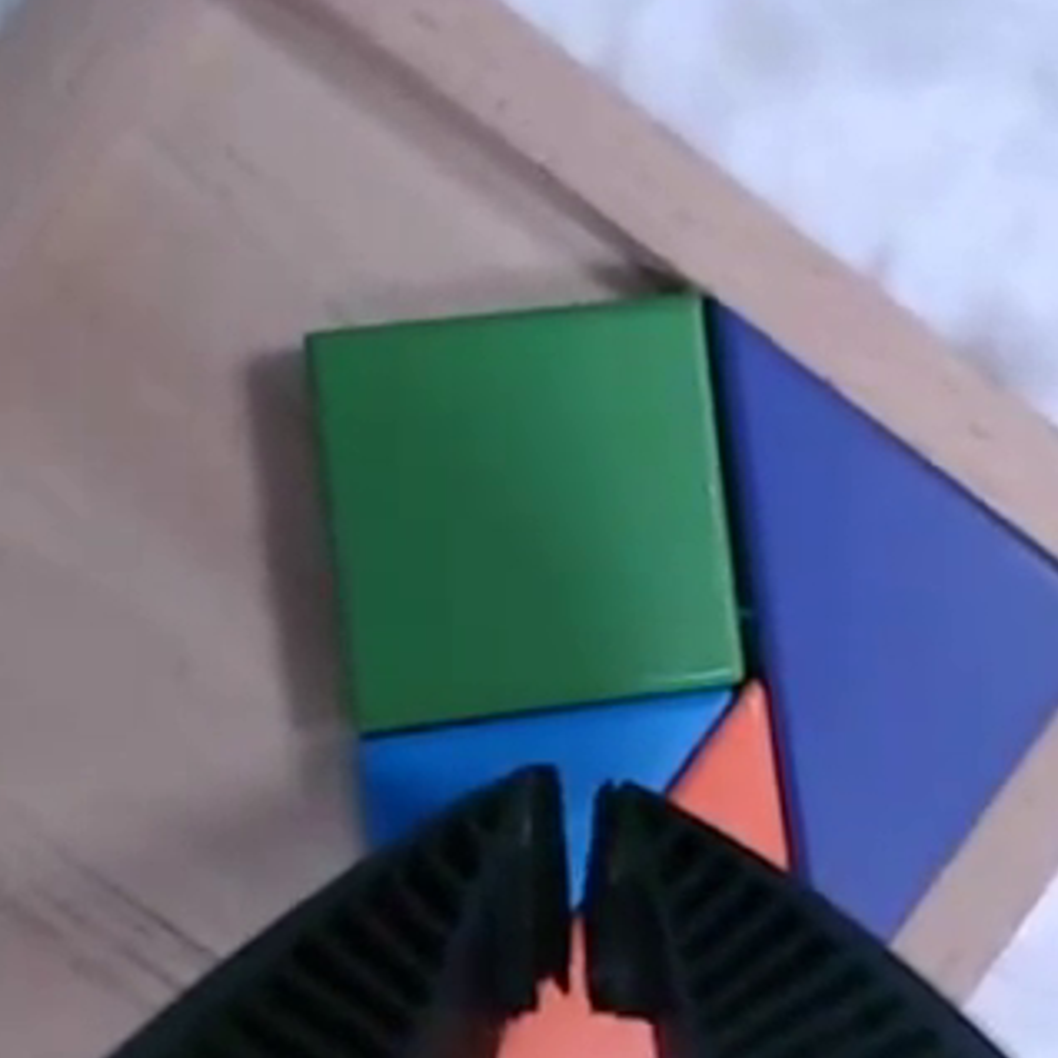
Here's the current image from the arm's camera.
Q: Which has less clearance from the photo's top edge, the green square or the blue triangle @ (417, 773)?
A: The green square
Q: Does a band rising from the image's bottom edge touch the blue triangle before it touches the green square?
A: Yes
